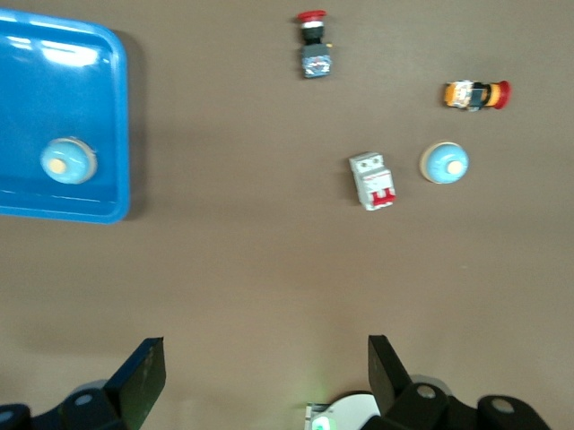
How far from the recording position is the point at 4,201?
0.501 m

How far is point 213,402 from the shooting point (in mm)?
673

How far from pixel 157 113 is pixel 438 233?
473 millimetres

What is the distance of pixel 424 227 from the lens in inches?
22.33

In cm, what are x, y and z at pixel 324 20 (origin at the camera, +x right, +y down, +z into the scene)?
(4.7, -26.0, 45.6)

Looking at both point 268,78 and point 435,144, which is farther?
point 435,144

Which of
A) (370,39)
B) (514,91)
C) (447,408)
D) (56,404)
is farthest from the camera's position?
(56,404)

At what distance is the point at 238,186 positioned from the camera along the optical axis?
1.733 ft

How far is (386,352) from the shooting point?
0.428ft

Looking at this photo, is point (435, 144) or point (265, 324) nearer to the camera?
point (435, 144)

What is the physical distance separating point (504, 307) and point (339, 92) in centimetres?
49.2

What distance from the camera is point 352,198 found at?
0.543m

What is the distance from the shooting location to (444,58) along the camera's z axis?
0.480 metres

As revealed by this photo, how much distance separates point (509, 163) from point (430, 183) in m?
0.127

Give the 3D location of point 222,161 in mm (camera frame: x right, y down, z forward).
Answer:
(-98, -81, 514)

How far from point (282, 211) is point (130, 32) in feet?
1.052

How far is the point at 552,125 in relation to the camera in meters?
0.520
